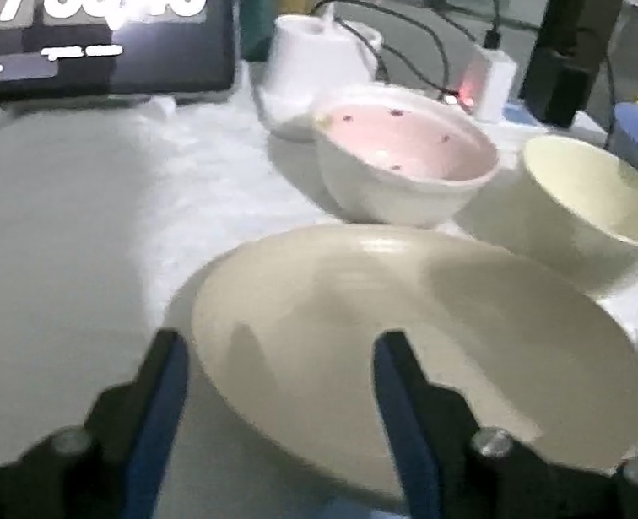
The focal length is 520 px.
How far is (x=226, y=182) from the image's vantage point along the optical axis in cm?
32.1

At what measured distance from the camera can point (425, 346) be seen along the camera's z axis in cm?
24.3

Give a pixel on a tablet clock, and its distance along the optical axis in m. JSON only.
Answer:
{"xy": [87, 2], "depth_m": 0.322}

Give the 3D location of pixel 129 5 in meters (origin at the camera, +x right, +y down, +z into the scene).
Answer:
(-0.141, -0.190, 0.336)

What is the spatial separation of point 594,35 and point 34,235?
2.047ft

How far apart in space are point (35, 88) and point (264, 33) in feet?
0.690

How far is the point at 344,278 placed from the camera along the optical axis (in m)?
0.264

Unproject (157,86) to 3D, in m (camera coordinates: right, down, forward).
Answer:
(-0.121, -0.130, 0.361)

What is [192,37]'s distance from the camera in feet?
1.191

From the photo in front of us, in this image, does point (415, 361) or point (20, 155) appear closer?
point (415, 361)

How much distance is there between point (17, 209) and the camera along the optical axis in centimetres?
26.0

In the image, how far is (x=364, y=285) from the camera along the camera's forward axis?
0.264 m

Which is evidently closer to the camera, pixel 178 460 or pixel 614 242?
pixel 178 460

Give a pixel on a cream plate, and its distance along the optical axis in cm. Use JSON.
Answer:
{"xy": [414, 314], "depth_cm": 25.8}

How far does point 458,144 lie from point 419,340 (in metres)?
0.156

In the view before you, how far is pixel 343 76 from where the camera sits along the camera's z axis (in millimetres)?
398

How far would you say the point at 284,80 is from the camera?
15.57 inches

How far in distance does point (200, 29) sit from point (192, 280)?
219mm

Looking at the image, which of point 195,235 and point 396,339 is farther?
point 195,235
